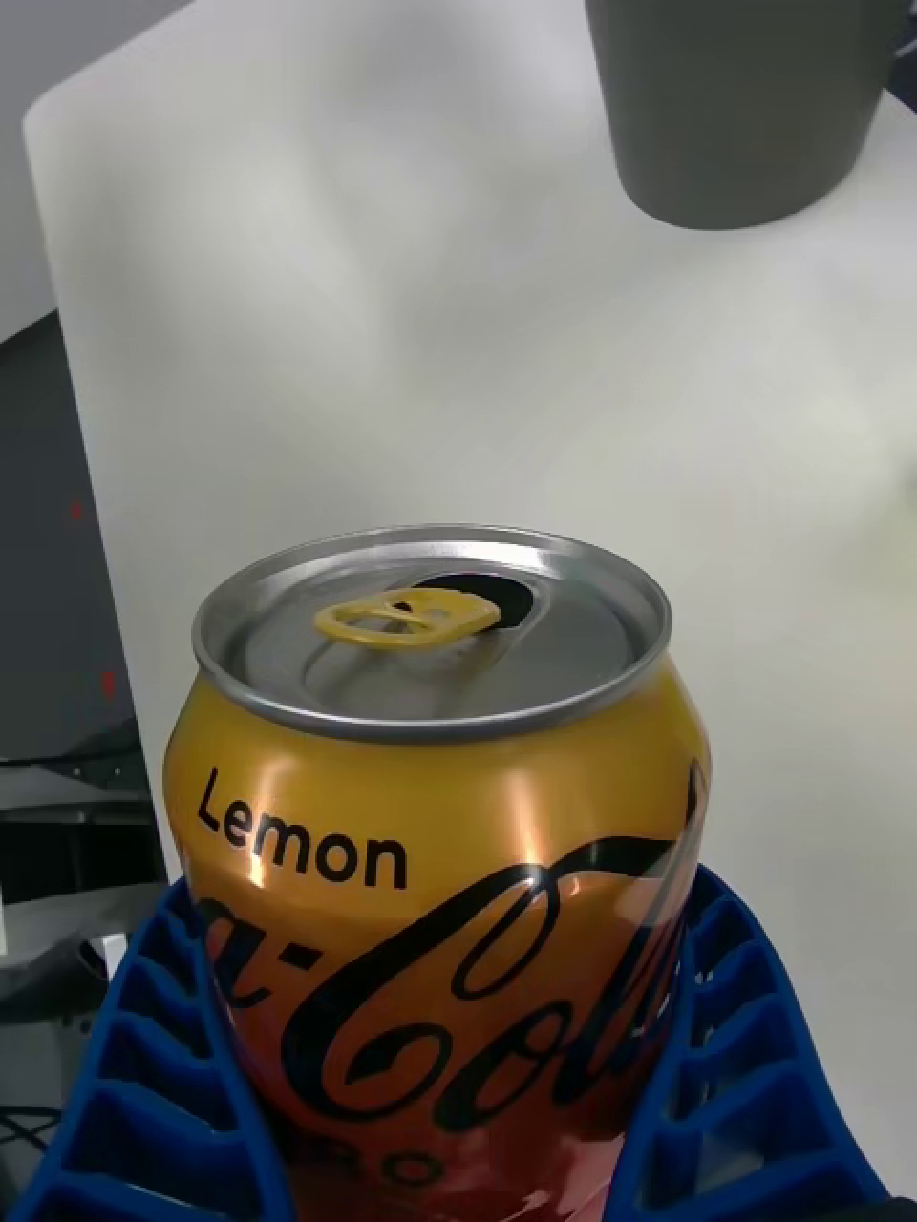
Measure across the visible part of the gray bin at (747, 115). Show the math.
True size ≈ 15.9 cm
Edge pixels: (606, 115), (874, 115)
Size in the image = 874 − 606 = 268 px
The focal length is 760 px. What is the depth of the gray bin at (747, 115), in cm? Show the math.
Depth = focal length × true size ÷ size in the image = 760 × 15.9 ÷ 268 = 45.1 cm
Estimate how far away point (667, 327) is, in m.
0.480
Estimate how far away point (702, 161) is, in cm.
44.7
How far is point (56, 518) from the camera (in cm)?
188.4
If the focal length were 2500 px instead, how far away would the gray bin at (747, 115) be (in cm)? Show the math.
Depth = focal length × true size ÷ size in the image = 2500 × 15.9 ÷ 268 = 148.3 cm
